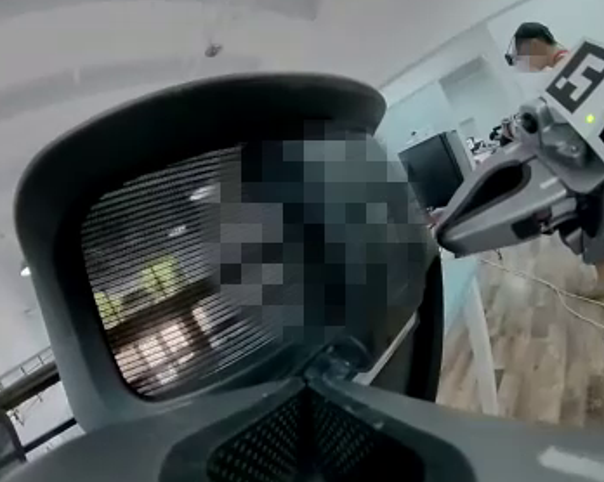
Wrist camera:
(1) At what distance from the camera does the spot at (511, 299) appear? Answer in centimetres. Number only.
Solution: 150.6
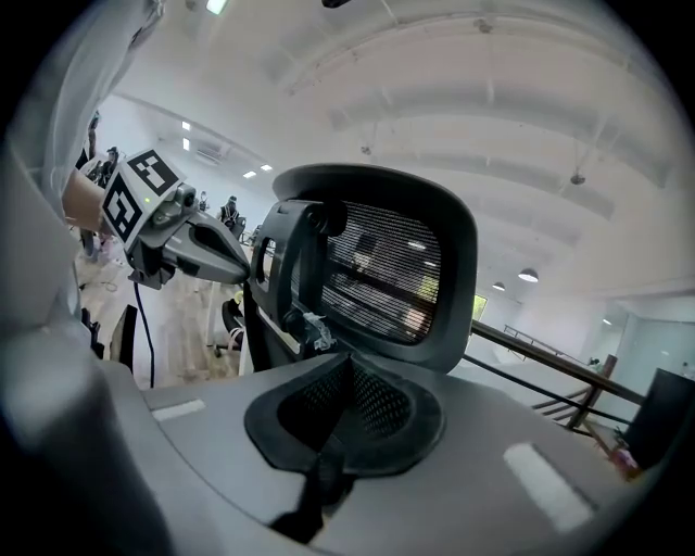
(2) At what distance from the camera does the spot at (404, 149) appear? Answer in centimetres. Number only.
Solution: 276.3
